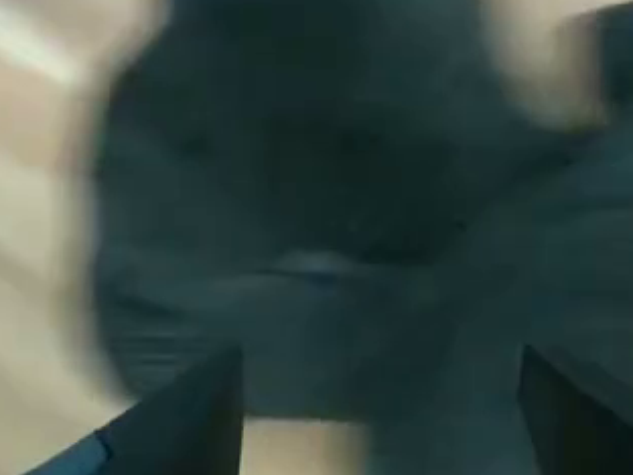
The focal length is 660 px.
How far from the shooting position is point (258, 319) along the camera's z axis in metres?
0.27

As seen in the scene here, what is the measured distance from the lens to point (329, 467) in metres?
0.27

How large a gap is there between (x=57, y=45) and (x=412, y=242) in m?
0.20

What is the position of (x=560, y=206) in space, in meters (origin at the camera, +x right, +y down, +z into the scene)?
(0.095, -0.012, 0.254)

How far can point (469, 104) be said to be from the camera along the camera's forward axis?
0.848 ft

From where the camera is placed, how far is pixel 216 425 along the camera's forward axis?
8.6 centimetres

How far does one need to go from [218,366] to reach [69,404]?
253mm

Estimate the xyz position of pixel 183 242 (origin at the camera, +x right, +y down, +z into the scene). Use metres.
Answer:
(-0.056, 0.002, 0.281)

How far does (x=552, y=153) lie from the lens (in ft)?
0.84

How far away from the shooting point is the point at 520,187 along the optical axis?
26.0 centimetres

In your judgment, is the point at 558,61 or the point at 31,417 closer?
the point at 558,61

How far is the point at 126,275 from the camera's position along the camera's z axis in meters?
0.28

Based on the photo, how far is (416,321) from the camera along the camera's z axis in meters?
0.27

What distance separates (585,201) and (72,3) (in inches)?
10.14

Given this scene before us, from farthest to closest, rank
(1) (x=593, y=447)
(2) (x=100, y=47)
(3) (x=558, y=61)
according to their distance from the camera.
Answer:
(2) (x=100, y=47)
(3) (x=558, y=61)
(1) (x=593, y=447)

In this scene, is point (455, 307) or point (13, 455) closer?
point (455, 307)

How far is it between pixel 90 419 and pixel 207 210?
0.399 ft
